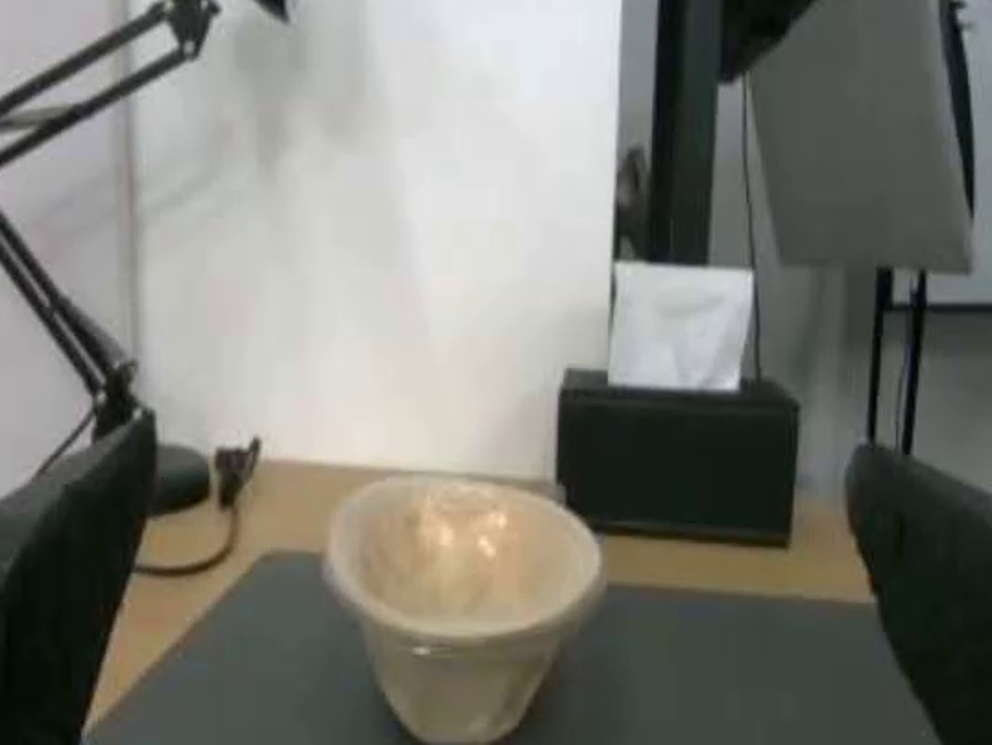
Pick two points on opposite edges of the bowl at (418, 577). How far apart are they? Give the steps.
True size ~ 14.3 cm
Opposite edges: (333, 522), (551, 662)
Size in pixels = sqrt((551 - 333)**2 + (662 - 522)**2) = 259 px
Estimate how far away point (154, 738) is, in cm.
47.9
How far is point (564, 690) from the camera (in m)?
0.525
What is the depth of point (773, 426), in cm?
73.7
